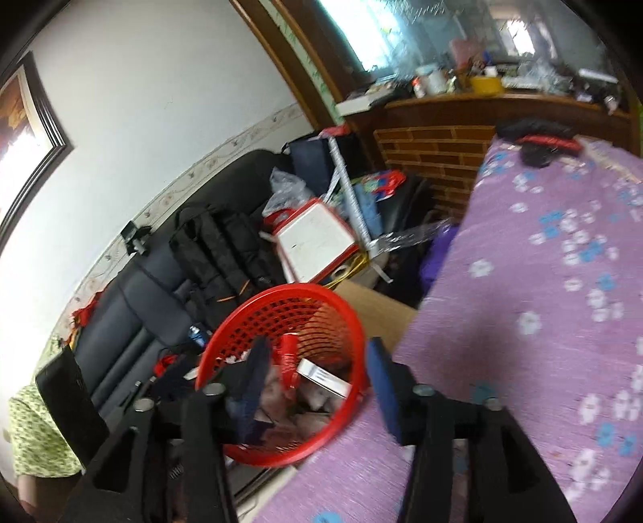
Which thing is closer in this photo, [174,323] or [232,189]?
[174,323]

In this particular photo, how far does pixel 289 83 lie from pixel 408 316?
4.127 feet

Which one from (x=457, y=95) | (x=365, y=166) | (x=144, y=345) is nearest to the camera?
(x=457, y=95)

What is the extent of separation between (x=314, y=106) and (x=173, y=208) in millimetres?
900

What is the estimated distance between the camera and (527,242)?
0.21 meters

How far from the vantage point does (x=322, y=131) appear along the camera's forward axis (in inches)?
39.69

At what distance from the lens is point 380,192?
86.7cm

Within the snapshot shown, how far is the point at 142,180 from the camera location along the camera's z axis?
0.91 m

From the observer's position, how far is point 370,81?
2.879 feet

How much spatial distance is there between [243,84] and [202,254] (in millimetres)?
1070

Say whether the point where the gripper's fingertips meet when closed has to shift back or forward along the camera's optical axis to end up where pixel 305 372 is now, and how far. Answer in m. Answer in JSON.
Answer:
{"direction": "forward", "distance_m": 0.070}

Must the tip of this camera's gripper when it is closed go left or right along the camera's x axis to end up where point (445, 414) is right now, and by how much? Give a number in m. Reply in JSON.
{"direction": "right", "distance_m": 0.039}

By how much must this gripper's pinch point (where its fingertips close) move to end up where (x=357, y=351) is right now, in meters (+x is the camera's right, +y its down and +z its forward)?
(0.032, 0.024, 0.068)

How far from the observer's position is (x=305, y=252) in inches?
30.68

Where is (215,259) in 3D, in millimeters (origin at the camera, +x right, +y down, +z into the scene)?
(-318, -58, 727)

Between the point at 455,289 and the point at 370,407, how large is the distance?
143 mm

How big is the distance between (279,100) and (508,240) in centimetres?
149.2

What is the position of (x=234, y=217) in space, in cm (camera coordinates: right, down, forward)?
(-26.4, -19.4, 74.0)

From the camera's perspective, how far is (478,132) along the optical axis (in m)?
0.56

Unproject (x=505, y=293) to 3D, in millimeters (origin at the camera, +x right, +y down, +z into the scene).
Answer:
(185, 16, 191)

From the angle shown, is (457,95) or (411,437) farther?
(457,95)

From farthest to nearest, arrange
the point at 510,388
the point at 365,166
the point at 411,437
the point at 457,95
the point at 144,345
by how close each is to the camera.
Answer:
the point at 365,166, the point at 144,345, the point at 457,95, the point at 510,388, the point at 411,437

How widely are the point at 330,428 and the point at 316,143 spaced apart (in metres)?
1.00

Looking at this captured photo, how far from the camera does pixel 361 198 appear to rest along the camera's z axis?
88.9 cm

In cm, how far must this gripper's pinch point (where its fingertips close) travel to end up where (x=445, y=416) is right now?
7.9

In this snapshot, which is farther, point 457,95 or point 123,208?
point 123,208

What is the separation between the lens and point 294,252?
80.7cm
